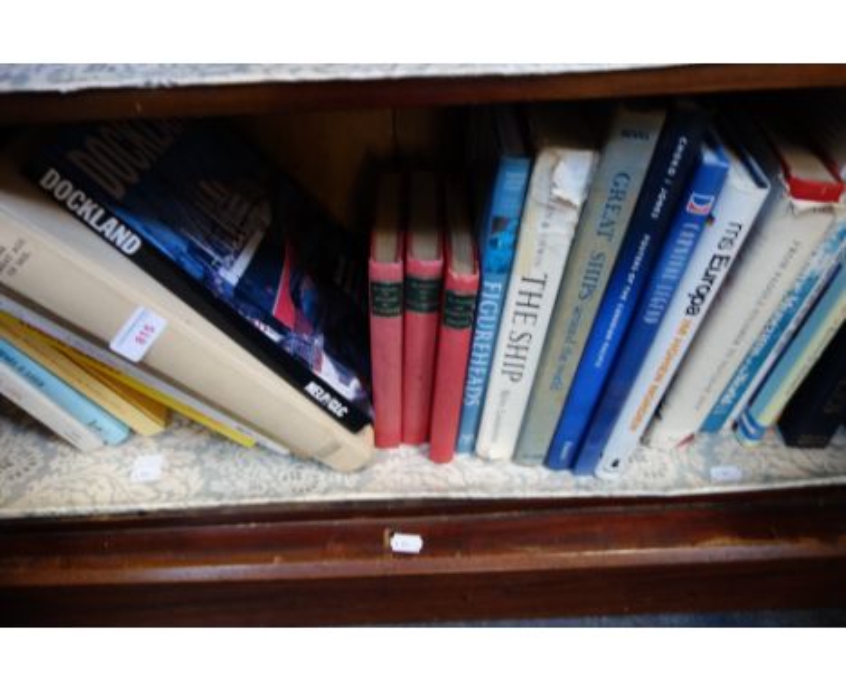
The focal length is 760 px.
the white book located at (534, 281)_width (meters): 0.030
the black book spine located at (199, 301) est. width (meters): 0.016
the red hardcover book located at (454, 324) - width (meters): 0.021
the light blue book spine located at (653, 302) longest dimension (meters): 0.239
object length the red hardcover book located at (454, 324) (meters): 0.198
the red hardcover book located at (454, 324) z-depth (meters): 0.540
